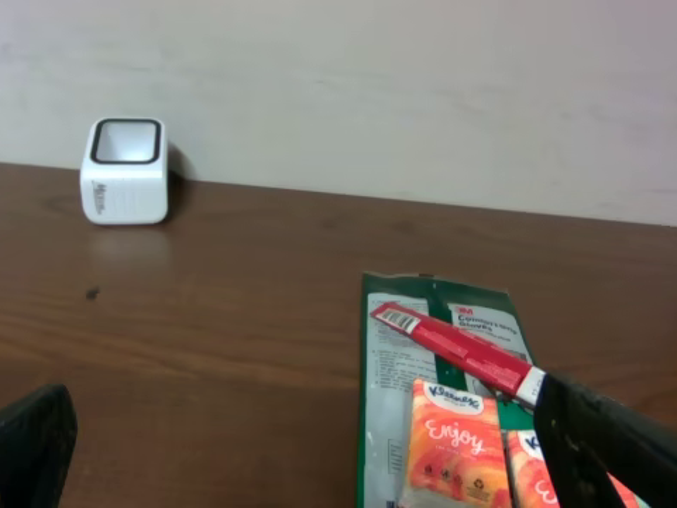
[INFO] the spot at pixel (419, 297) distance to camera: 16.3 in
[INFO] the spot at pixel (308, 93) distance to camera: 21.9 in
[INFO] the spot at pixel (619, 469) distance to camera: 3.0 in
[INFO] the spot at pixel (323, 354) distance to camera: 13.9 in
